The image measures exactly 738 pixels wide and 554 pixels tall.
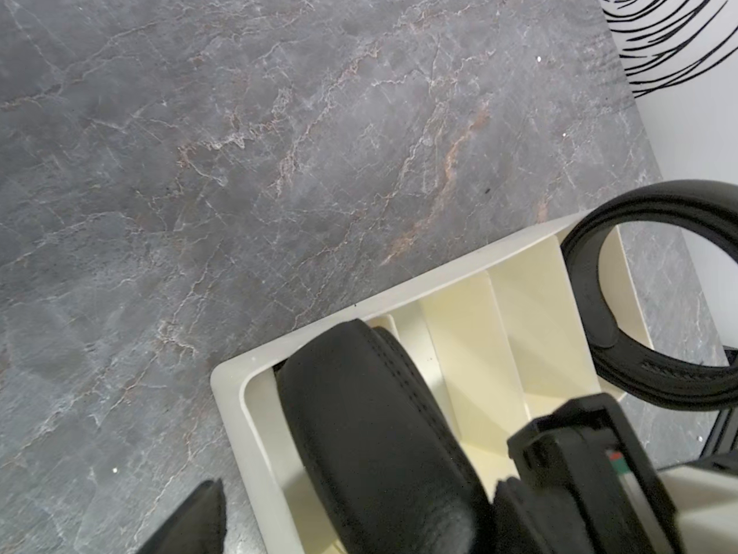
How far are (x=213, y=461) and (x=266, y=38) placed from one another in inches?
9.15

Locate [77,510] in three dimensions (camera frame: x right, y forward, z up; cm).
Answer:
(-12.9, 16.7, -9.6)

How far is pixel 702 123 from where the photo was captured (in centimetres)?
49.8

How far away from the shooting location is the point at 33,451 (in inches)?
6.35

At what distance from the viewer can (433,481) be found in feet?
0.298

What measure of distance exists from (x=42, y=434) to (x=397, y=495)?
6.57 inches

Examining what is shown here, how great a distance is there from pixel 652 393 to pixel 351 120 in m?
0.262

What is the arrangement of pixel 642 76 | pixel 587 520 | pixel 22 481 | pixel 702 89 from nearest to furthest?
1. pixel 587 520
2. pixel 22 481
3. pixel 702 89
4. pixel 642 76

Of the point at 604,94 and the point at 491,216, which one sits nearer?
the point at 491,216

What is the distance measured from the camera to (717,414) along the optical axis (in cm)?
50.6

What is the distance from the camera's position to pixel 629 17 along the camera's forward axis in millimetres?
504

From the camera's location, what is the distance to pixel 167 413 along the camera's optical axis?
18.9 cm

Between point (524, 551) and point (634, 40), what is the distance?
2.062 feet

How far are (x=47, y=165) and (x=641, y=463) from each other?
261 mm

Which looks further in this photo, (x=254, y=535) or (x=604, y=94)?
(x=604, y=94)

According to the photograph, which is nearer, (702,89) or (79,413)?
(79,413)

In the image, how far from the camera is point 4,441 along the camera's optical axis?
0.514ft

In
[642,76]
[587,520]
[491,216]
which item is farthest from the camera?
[642,76]

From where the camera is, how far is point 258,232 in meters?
0.223

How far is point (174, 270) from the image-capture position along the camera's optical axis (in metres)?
0.198

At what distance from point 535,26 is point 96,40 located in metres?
0.387

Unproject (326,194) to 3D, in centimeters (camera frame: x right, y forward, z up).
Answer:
(-2.8, 24.9, 5.0)

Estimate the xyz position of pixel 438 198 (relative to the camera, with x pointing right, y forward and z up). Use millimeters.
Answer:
(52, 300, 56)
